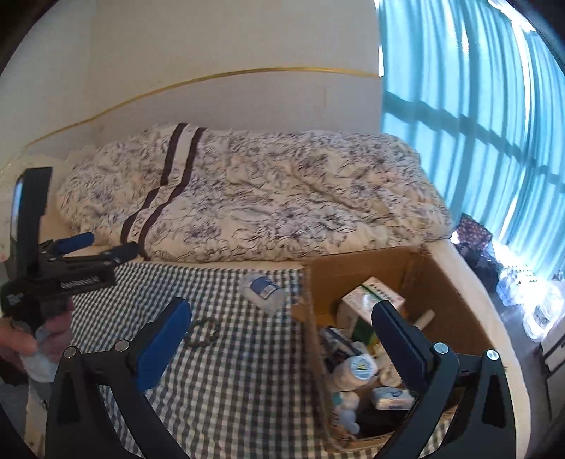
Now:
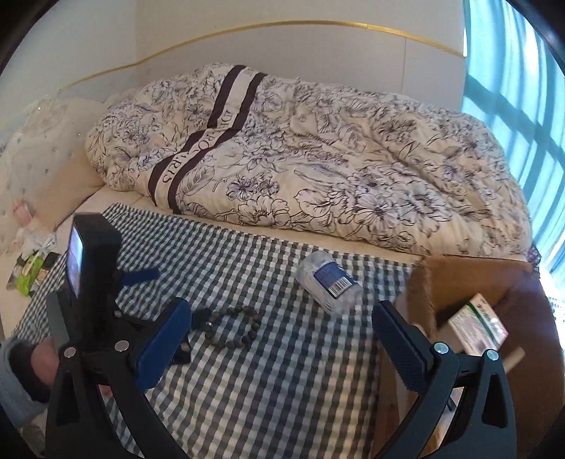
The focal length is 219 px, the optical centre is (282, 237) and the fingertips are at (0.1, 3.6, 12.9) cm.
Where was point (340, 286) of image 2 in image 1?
[268, 291]
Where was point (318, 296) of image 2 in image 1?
[257, 303]
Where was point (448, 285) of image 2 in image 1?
[336, 276]
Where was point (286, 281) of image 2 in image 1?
[235, 297]
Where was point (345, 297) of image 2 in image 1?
[277, 300]
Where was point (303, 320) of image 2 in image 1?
[250, 320]
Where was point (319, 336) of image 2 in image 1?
[262, 329]
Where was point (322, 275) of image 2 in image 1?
[255, 287]
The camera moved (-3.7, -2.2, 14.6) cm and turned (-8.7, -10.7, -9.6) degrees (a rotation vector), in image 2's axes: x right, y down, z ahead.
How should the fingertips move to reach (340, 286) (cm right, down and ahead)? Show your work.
Same point in image 1: (268, 291)
Lens distortion: too large to triangulate
Estimated depth ≈ 27.0 cm
Right of the camera ≈ 7.6 cm
Down from the camera ≈ 6.3 cm
Offset = (right, down, depth) - fingertips = (7.6, 6.3, 27.0) - (0.1, 3.6, 12.9) = (7.5, 2.7, 14.1) cm
Would closing now pinch that exact spot? no
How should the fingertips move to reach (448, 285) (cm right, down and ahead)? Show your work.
Same point in image 1: (336, 276)
Lens distortion: too large to triangulate
Estimated depth ≈ 18.4 cm
Right of the camera ≈ 18.3 cm
Down from the camera ≈ 5.3 cm
Offset = (right, down, depth) - fingertips = (18.3, 5.3, 18.4) - (0.1, 3.6, 12.9) = (18.2, 1.7, 5.5) cm
Would closing now pinch that exact spot? no
